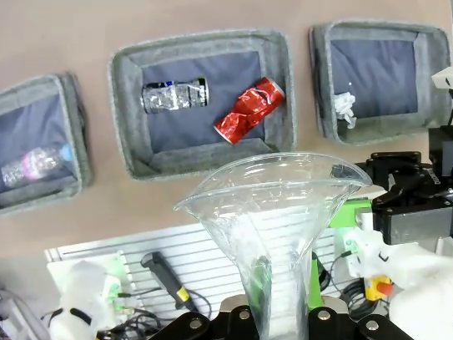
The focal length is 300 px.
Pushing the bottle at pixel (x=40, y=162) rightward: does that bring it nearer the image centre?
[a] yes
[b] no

[a]

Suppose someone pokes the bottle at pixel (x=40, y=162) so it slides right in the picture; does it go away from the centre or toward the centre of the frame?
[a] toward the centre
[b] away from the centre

[a]

